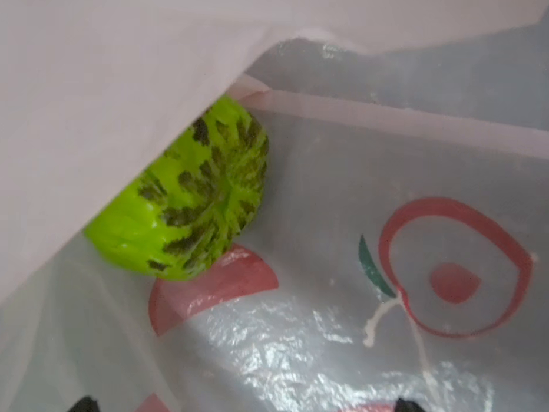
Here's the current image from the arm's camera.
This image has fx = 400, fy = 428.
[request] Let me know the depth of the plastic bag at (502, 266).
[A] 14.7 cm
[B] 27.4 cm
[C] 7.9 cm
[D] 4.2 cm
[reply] A
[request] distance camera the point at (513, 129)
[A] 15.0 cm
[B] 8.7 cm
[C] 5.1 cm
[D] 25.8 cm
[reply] A
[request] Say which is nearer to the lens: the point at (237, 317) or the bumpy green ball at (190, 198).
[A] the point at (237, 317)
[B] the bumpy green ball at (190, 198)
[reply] B
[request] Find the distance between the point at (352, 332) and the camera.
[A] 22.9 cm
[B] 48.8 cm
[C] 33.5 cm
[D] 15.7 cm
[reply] D
